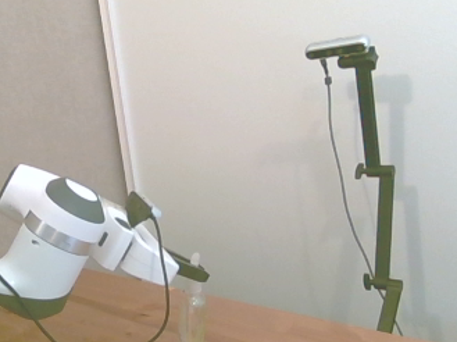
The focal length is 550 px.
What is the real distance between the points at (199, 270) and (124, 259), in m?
0.165
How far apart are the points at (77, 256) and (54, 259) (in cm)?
2.9
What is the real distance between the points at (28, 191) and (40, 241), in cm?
7.9
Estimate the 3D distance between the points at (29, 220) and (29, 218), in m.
0.002
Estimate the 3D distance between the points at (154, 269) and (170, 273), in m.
0.023
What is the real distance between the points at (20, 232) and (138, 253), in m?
0.161
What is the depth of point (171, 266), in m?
0.771
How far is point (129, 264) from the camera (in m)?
0.761
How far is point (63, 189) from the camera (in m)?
0.686
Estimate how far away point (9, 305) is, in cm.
67.2
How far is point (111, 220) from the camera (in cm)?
78.1
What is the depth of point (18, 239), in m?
0.695
